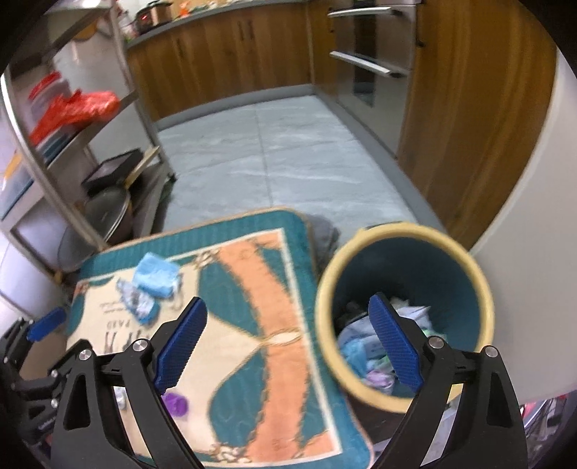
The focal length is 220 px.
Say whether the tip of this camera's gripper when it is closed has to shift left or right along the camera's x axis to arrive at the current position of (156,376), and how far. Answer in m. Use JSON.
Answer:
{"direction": "left", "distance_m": 0.046}

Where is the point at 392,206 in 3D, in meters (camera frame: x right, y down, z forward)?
(0.340, -0.106, 0.674)

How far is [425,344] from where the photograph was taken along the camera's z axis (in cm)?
6.5

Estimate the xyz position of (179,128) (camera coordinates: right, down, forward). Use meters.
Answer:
(-0.779, -0.779, 1.296)

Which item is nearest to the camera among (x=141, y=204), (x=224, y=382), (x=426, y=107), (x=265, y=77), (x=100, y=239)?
(x=224, y=382)

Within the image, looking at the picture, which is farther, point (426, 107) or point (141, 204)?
point (141, 204)

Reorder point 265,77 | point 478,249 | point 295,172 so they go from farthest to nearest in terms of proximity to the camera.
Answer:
1. point 265,77
2. point 295,172
3. point 478,249

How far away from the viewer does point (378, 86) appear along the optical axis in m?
0.589

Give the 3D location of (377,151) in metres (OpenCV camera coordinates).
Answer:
(0.345, -0.340, 0.775)

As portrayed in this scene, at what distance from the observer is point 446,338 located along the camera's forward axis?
0.274m

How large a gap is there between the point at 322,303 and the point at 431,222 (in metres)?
0.487

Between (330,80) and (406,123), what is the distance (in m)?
0.711

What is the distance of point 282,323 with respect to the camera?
10.42 inches

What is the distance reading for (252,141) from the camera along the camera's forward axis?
100.4cm

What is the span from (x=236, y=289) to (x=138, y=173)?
1.995 ft

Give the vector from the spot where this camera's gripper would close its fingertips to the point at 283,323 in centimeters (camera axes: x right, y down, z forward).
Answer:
(-0.8, 6.9, 13.6)

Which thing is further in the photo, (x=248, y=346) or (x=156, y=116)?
(x=156, y=116)

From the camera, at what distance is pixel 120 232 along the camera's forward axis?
46.5 cm

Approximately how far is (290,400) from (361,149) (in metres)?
0.944

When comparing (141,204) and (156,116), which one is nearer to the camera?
(141,204)

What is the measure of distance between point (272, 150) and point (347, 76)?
0.500m

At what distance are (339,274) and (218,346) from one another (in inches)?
7.22

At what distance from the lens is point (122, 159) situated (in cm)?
63.9

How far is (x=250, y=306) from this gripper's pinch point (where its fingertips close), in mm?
172

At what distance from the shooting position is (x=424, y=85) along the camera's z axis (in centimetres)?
37.8

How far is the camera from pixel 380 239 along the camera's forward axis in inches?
11.85

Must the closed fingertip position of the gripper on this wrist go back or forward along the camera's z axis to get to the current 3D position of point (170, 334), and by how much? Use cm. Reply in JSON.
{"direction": "back", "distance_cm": 5.5}
